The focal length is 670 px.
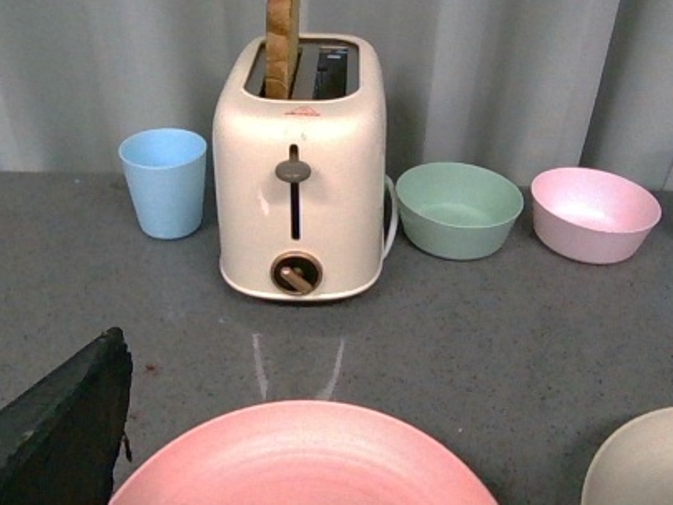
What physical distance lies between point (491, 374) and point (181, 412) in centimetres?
22.4

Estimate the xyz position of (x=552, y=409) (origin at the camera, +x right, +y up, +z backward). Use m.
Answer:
(0.151, -0.109, -0.468)

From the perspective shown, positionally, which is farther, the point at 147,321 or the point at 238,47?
the point at 238,47

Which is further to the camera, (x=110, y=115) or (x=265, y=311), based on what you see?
(x=110, y=115)

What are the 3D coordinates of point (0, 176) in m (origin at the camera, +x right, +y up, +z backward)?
(-0.370, 0.084, -0.727)

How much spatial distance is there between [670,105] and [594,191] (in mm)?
117

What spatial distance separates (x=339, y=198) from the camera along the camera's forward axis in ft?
1.57

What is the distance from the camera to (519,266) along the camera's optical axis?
1.998ft

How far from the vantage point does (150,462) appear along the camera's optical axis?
0.40 m

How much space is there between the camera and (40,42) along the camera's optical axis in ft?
2.16

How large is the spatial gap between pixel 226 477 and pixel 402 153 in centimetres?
42.8

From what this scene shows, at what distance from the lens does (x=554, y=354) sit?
1.686ft

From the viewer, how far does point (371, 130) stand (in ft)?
1.54

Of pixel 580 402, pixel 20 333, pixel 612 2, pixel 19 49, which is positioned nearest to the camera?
pixel 580 402

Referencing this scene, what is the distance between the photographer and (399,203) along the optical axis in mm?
622

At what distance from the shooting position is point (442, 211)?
2.216 ft

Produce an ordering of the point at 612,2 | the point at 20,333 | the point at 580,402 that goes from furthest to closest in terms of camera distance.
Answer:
the point at 612,2 > the point at 20,333 > the point at 580,402

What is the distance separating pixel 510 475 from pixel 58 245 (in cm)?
44.0

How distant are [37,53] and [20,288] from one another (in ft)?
0.84

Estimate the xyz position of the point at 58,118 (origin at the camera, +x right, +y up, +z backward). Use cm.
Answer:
(-30.1, 14.5, -71.2)

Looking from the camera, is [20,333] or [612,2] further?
[612,2]

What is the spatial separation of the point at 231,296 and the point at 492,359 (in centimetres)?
21.8

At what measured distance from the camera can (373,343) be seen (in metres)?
0.52
